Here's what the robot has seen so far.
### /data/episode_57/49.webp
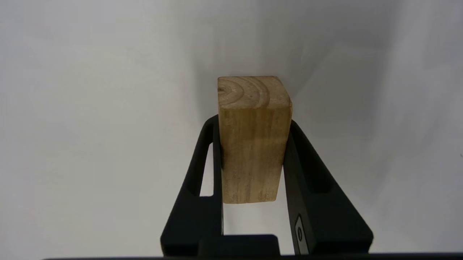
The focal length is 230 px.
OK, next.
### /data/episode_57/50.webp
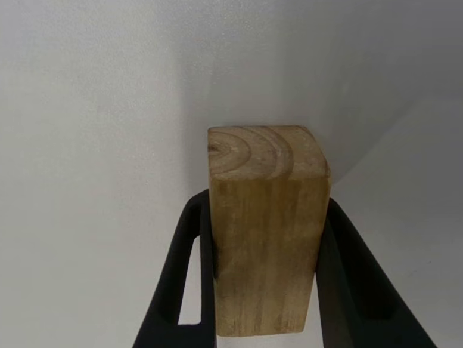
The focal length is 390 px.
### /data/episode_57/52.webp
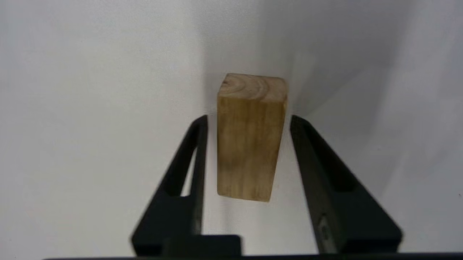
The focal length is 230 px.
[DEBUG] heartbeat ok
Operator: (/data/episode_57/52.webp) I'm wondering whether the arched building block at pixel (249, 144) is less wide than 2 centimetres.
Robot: no
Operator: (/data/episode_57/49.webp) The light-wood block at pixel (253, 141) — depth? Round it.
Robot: 10 centimetres
